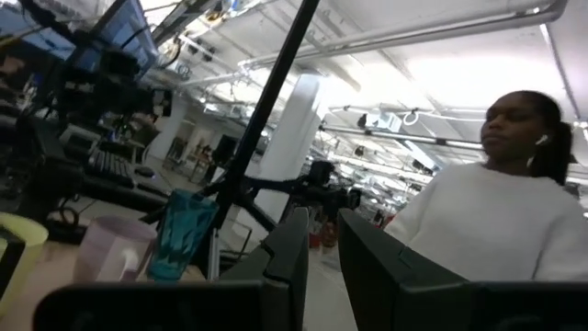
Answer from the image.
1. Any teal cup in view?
yes
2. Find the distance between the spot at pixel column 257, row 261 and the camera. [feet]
0.2
